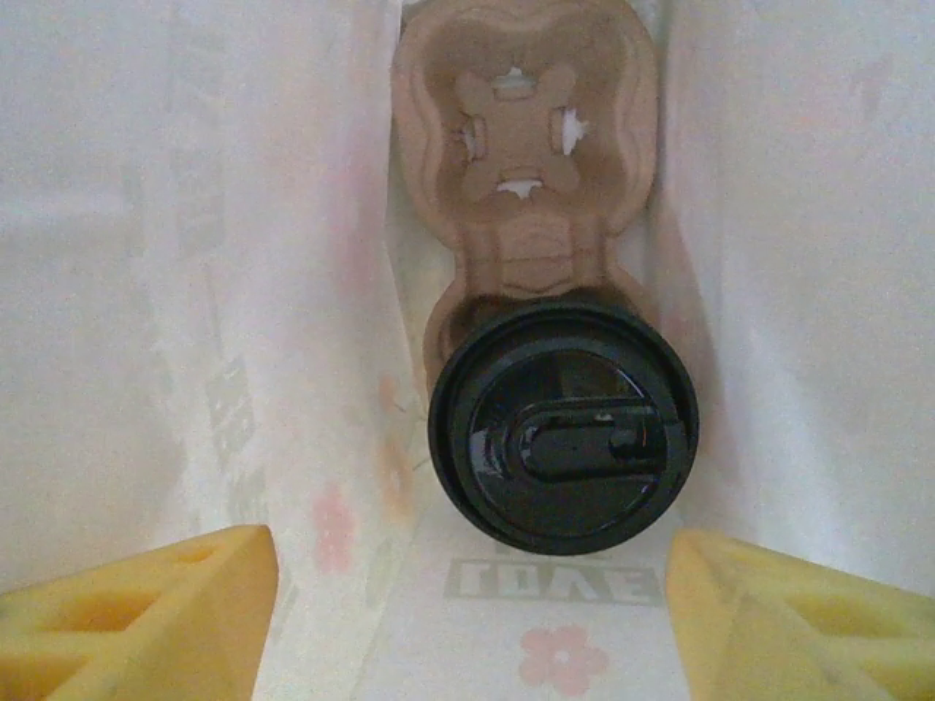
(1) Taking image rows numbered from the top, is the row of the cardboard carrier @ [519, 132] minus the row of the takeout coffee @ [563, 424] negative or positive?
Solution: Negative.
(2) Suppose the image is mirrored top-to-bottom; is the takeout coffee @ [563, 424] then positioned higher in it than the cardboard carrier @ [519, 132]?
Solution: Yes.
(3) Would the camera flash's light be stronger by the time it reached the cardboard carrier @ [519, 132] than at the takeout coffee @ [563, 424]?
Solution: No.
